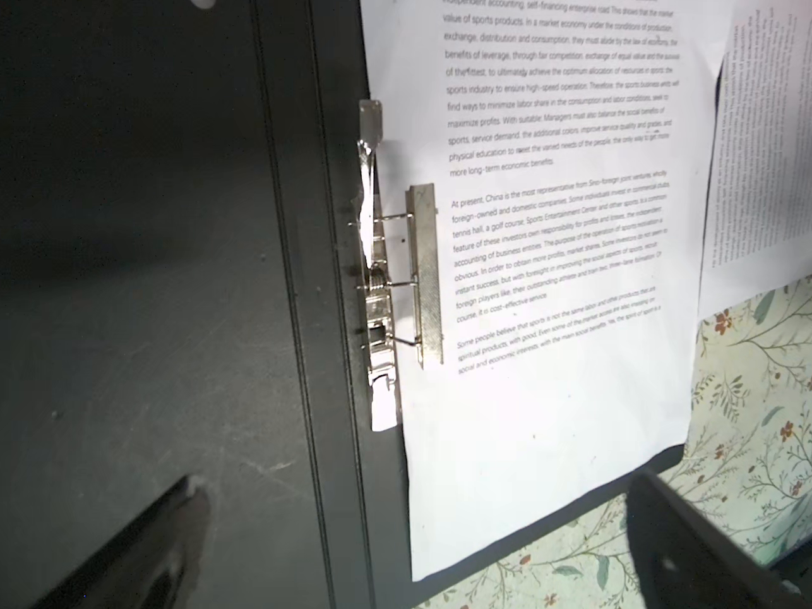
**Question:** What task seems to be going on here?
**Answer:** Filing paper in a binder

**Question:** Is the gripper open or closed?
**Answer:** The gripper is open.

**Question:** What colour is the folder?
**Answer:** Black

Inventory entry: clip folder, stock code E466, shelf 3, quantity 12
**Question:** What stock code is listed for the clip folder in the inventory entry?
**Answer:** E466

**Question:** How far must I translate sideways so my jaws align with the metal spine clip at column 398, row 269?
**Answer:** 0.005 meters left

